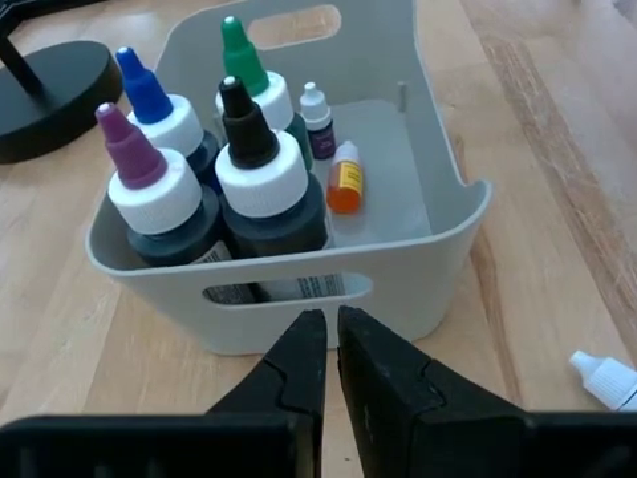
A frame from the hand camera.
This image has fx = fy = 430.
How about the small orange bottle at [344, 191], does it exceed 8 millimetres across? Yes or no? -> yes
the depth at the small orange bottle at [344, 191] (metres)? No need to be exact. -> It's about 0.23 metres away.
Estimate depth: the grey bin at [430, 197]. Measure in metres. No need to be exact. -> That's 0.22 metres.
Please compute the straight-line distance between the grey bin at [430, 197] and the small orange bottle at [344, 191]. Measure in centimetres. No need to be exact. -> Roughly 4 centimetres.
